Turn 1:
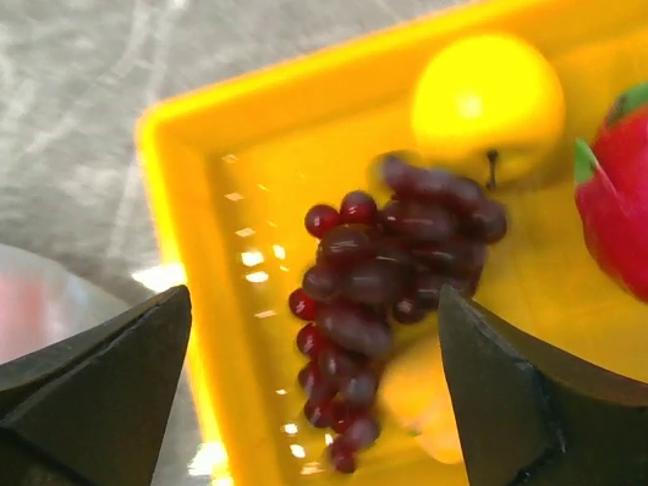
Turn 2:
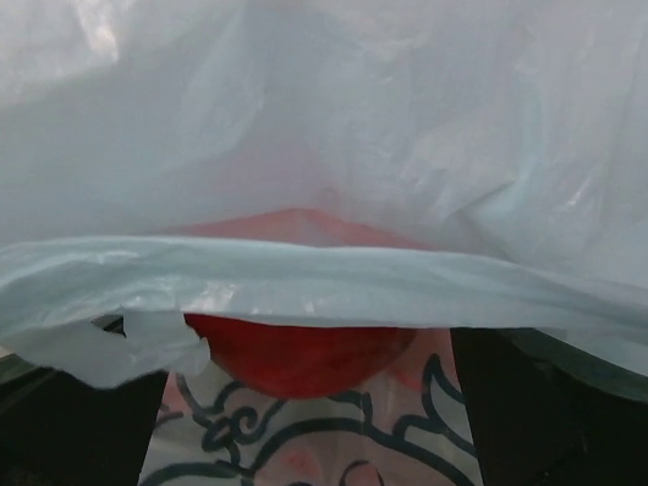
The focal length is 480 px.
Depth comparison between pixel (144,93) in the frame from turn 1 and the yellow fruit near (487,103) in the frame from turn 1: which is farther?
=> Probably pixel (144,93) in the frame from turn 1.
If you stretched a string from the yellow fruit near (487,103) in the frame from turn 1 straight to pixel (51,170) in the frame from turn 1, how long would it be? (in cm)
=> approx 29.4 cm
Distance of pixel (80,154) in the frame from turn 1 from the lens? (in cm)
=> Estimated at 33.9 cm.
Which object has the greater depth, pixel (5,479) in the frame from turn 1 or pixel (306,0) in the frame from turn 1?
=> Pixel (306,0) in the frame from turn 1 lies farther out.
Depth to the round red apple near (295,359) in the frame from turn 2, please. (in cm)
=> 12.4 cm or so.
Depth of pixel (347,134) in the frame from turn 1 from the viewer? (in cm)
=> It's roughly 31.1 cm from the lens.
